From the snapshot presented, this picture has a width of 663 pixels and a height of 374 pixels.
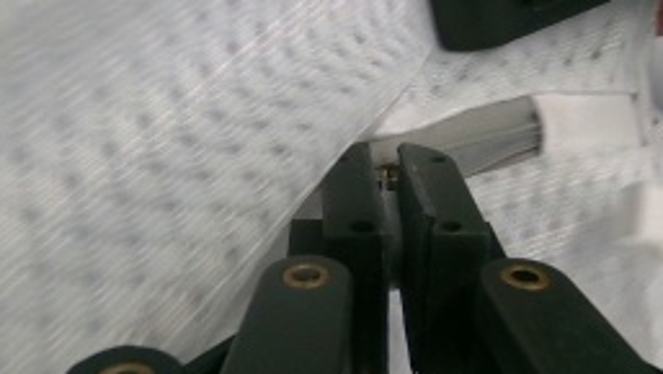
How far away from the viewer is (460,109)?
0.451ft

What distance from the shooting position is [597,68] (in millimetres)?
139

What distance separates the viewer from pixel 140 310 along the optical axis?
10.1 centimetres

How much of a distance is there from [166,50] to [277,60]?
2.5 cm

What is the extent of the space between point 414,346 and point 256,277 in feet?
0.112

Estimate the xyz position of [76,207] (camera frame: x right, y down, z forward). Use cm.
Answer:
(-4.6, 0.4, 10.2)

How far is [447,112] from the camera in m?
0.138

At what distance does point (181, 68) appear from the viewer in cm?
12.0

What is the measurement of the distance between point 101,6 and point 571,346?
0.349 ft

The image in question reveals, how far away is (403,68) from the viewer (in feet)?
0.456

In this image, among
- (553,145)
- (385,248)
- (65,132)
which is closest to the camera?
(385,248)

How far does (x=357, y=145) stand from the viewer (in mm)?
124

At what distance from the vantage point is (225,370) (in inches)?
2.34

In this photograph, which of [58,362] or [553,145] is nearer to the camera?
[58,362]

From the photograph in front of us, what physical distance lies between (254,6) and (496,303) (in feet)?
0.299

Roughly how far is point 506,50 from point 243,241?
0.260 feet

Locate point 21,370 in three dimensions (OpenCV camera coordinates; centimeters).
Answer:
(-5.0, 3.0, 9.1)

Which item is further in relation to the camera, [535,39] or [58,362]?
[535,39]

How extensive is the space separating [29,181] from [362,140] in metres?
0.068

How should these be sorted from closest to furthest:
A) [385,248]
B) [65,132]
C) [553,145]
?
[385,248]
[65,132]
[553,145]

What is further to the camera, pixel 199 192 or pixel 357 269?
pixel 199 192

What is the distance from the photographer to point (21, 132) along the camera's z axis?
10.2 centimetres

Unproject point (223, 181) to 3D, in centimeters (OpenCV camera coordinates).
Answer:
(-2.2, -0.1, 11.6)
